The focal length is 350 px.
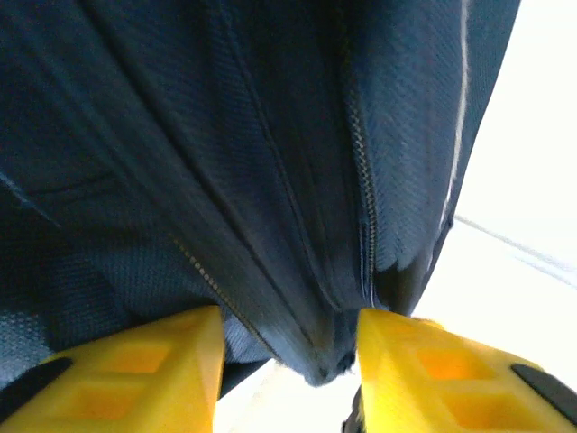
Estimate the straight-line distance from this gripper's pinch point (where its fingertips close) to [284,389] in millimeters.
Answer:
643

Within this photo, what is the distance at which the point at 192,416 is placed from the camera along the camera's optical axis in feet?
0.221

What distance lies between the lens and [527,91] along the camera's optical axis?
49.7cm

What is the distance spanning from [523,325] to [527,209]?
224mm

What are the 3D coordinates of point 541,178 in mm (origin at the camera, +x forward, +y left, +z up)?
(586, -426, 62)

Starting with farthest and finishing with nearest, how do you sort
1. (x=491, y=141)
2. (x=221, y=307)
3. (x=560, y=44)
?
(x=491, y=141), (x=560, y=44), (x=221, y=307)

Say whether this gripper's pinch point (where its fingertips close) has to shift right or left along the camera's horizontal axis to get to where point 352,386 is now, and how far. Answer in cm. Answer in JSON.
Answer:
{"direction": "right", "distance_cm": 11.9}

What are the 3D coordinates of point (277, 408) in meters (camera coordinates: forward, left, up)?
(0.648, 0.018, -0.357)

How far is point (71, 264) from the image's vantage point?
0.213 ft

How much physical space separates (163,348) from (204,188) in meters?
0.033

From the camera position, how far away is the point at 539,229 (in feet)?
2.195

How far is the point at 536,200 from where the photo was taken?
2.049 ft

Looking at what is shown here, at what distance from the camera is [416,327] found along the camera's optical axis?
7.7 centimetres

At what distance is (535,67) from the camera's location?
0.469 metres

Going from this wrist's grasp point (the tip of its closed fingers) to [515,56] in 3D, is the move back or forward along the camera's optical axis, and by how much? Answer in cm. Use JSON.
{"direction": "forward", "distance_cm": 37.9}

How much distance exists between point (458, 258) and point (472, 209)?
4.30 inches

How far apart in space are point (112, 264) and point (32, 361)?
0.93 inches

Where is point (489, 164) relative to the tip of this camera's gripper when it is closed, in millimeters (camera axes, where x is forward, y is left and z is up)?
(538, -364, 121)

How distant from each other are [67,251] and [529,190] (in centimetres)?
72.8

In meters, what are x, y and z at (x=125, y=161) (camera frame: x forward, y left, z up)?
(0.059, 0.027, 0.009)

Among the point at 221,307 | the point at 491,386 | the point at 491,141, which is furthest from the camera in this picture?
the point at 491,141

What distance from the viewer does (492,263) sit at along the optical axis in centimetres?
74.5

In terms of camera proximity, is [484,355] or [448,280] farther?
[448,280]

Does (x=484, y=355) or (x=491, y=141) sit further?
(x=491, y=141)

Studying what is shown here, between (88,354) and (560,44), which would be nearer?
(88,354)

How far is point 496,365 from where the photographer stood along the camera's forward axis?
0.063m
